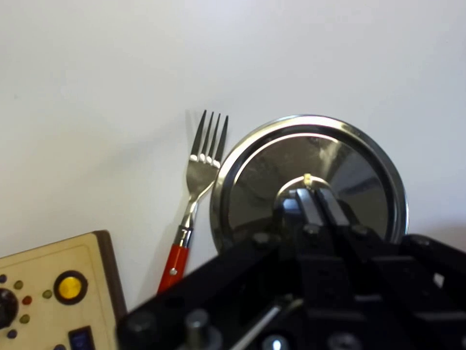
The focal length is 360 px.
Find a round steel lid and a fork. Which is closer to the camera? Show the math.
Round steel lid: pixel (310, 145), depth: about 19.1 cm
Fork: pixel (205, 164), depth: about 29.6 cm
Compare the depths: 19.1 < 29.6
Closer: round steel lid
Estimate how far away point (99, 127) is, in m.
0.302
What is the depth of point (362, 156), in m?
0.192
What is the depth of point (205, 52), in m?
0.314
